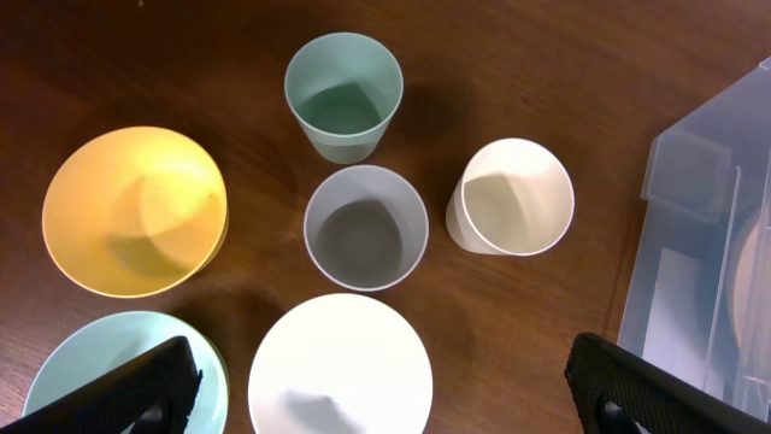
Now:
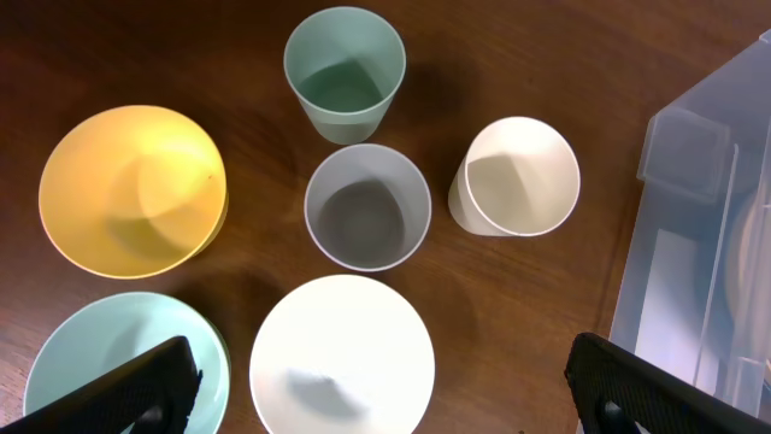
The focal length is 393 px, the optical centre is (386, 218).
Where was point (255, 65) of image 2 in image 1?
[257, 87]
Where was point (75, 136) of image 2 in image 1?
[79, 157]
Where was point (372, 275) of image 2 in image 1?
[371, 294]
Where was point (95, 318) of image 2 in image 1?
[95, 337]
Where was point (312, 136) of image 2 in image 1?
[312, 156]
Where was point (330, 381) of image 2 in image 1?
[329, 400]
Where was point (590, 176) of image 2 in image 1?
[585, 196]
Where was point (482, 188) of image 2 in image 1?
[478, 208]
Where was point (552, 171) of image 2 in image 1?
[547, 192]
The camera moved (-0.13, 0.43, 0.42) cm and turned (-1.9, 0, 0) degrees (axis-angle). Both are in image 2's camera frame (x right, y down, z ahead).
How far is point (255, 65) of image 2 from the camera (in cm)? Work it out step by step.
Same point in image 1: (257, 87)
Lens distortion: small
With the camera's turn undone = (257, 87) rotated by (1.9, 0, 0) degrees = (255, 72)
Parallax in y = 72 - 65 = 7 px, too small to triangulate
Depth by eye: about 33.3 cm
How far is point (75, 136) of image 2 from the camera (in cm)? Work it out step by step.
Same point in image 1: (79, 157)
Lens distortion: small
With the camera's turn undone = (79, 157) rotated by (1.9, 0, 0) degrees = (77, 144)
Parallax in y = 144 - 136 = 8 px, too small to triangulate
Depth by eye: about 26.3 cm
